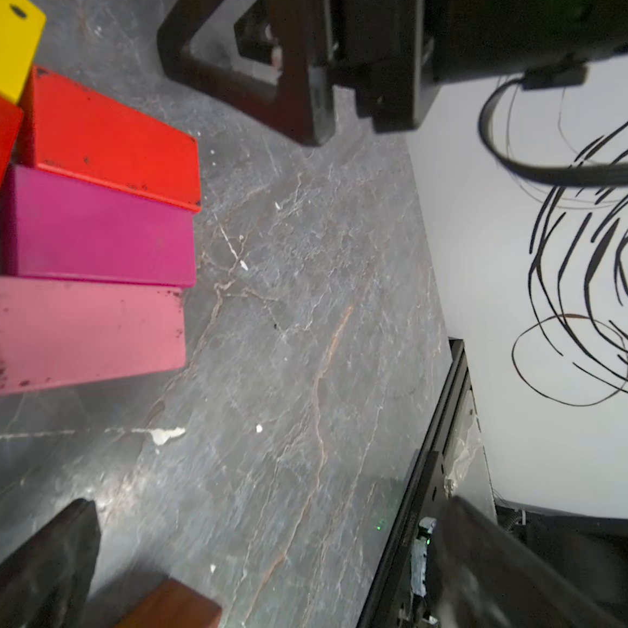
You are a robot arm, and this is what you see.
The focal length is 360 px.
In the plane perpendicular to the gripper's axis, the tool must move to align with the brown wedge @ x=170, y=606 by 3.2 cm to the left and 5.2 cm down.
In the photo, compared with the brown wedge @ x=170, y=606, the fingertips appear higher.
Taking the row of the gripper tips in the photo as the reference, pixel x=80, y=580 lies below it.
